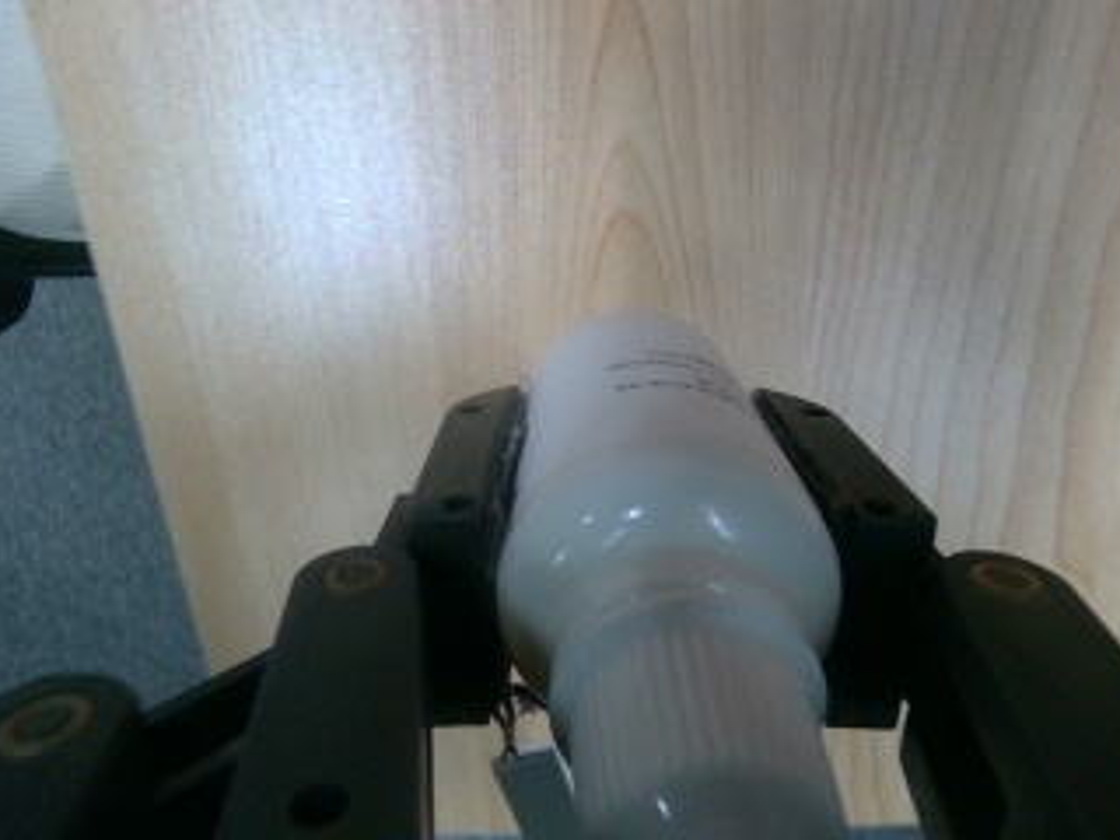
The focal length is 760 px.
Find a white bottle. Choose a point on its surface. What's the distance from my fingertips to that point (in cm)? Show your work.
Where the fingertips would meet: at (618, 463), depth ~ 11.2 cm
White bottle: at (670, 565), depth ~ 6.6 cm
Forward = object depth - fingertip depth = 6.6 - 11.2 = -4.6 cm
Right of the fingertips ~ 0.1 cm
Down from the fingertips ~ 0.6 cm
Total distance = sqrt(forward**2 + right**2 + down**2) = sqrt((-4.6)**2 + 0.1**2 + 0.6**2) = 4.6 cm
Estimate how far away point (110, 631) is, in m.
0.99
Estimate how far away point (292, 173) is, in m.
0.17
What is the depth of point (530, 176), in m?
0.17
